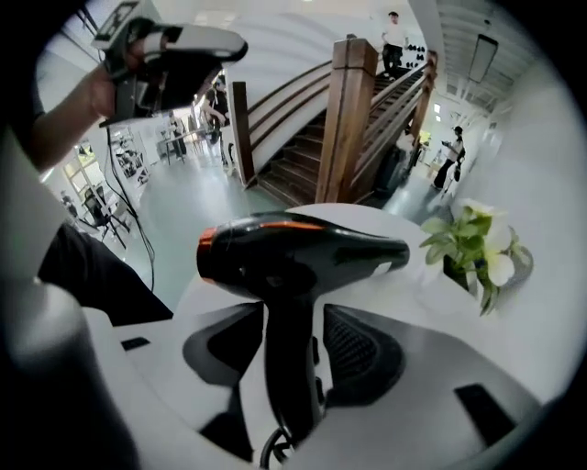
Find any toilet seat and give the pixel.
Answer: I'd need a view that shows the toilet seat, and this one doesn't.
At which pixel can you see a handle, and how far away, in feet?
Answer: column 292, row 358, 0.3 feet
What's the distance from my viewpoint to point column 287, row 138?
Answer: It's about 6.3 feet away.
